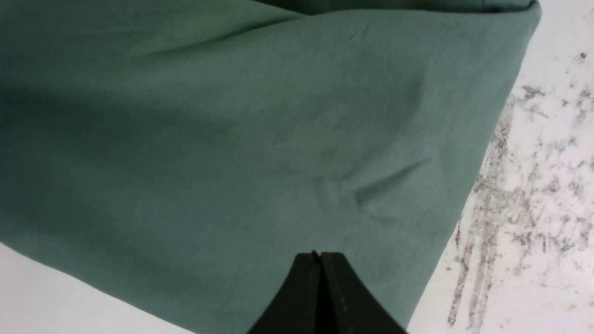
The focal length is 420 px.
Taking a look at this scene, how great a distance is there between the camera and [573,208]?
0.693 ft

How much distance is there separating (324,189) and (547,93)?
11.8 centimetres

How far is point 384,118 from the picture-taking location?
0.693 feet

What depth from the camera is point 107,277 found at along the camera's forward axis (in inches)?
9.14

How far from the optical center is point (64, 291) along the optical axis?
258 millimetres

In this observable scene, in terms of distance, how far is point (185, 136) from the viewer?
0.219 metres

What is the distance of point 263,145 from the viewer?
220mm

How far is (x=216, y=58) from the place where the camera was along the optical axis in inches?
7.96

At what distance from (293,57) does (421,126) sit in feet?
0.234

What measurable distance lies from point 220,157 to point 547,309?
19.0cm

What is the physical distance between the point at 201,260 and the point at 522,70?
0.627 ft

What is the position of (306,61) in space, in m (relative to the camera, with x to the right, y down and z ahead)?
(0.000, -0.056, 0.207)

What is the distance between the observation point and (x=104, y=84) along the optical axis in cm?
20.9

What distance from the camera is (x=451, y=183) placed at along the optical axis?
21.5 cm

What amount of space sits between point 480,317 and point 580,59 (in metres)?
0.140

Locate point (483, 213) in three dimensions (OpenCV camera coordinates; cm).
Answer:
(9.1, 2.0, 21.7)

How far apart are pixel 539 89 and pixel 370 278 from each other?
4.98 inches

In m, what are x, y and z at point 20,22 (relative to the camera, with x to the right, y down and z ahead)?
(-0.142, -0.076, 0.209)
